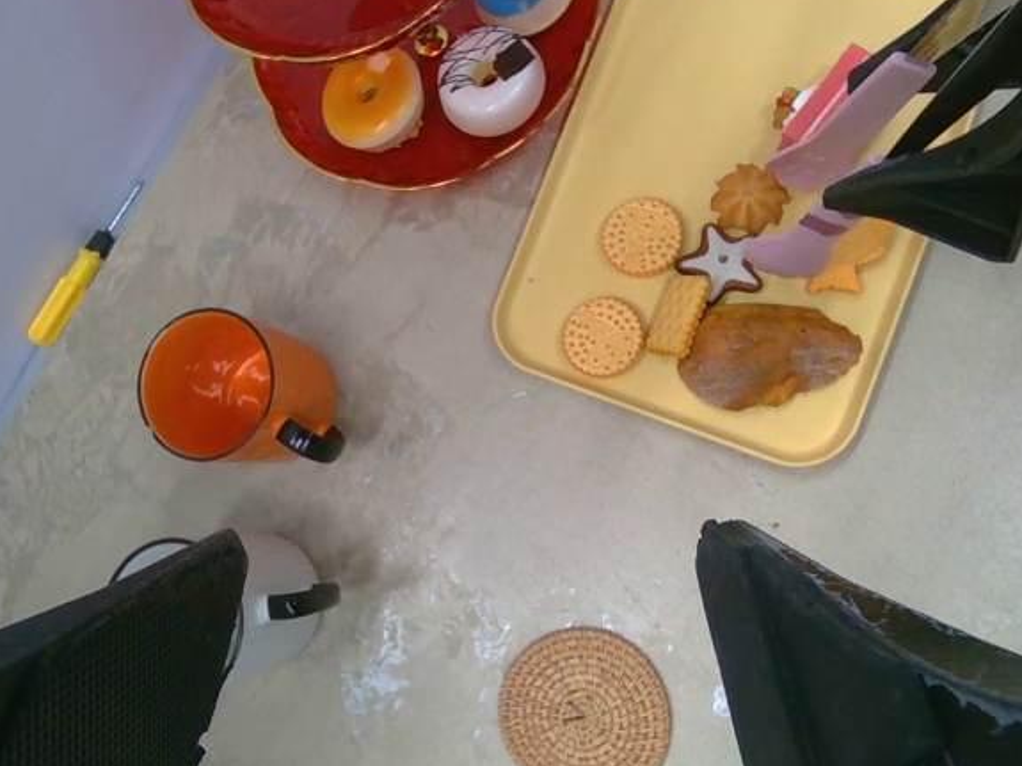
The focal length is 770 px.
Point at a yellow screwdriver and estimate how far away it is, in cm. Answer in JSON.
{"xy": [59, 306], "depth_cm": 56.1}
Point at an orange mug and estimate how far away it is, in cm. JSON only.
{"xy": [237, 384], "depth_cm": 49.2}
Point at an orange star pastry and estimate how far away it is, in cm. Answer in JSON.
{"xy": [875, 242], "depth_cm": 42.5}
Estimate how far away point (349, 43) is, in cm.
37.8
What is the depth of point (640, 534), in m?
0.449
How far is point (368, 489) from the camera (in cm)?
49.0
